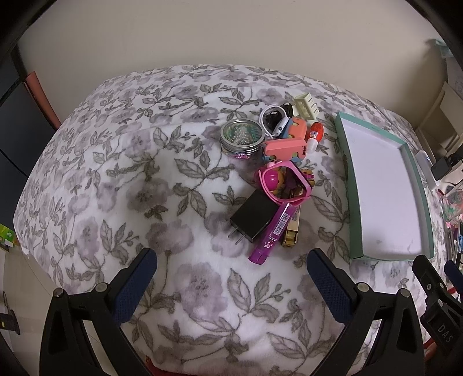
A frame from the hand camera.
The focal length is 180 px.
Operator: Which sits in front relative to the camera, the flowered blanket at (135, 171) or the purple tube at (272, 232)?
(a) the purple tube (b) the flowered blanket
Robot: a
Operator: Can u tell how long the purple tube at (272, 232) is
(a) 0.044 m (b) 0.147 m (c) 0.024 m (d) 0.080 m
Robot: d
